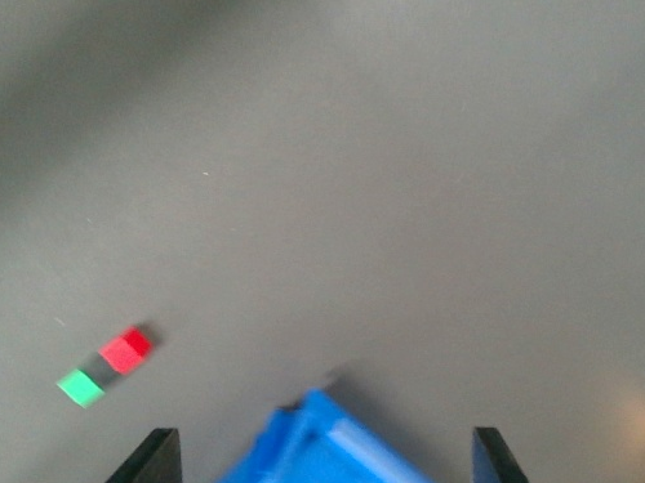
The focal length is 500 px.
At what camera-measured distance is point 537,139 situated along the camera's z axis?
577mm

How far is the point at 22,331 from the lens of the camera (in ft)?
2.029

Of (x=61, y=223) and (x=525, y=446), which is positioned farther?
(x=525, y=446)

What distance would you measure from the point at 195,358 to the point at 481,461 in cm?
54.7

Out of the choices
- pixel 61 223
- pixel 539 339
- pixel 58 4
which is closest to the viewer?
pixel 58 4

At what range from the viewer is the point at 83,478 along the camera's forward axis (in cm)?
66.7

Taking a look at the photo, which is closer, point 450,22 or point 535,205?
point 450,22

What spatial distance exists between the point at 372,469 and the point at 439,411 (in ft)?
0.437

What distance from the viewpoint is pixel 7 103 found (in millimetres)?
561

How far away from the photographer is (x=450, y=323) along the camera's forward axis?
0.627 metres

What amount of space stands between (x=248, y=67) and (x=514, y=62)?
11.61 inches

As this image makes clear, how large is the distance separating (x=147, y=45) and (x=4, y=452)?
547 millimetres

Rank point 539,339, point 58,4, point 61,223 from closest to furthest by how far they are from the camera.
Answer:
1. point 58,4
2. point 61,223
3. point 539,339

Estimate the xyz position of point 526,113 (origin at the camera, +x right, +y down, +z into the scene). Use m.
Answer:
(0.236, -0.147, 0.571)

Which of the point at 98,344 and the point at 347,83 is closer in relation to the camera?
the point at 347,83

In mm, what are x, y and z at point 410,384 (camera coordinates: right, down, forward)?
(117, 190, 645)

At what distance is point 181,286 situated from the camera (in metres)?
0.610

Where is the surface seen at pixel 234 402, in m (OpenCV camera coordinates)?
(-0.115, 0.211, 0.645)

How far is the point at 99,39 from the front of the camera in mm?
549

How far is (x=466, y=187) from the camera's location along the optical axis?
1.930 feet

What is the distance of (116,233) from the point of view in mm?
594

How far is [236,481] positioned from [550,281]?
18.24 inches

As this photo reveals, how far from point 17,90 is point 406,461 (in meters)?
0.654
